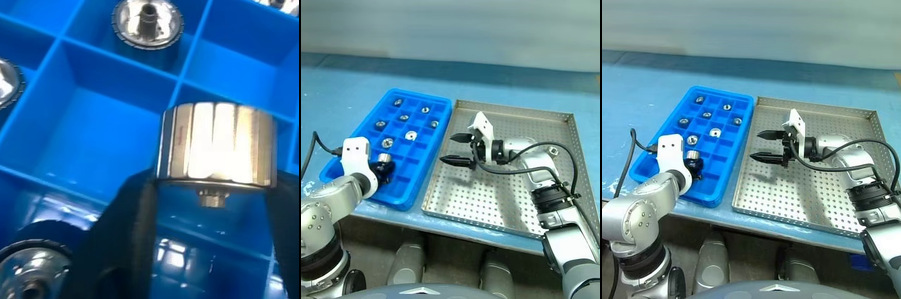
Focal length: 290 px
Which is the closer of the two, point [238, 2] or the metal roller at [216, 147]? the metal roller at [216, 147]
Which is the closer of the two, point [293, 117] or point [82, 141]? point [293, 117]
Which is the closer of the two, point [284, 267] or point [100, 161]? point [284, 267]
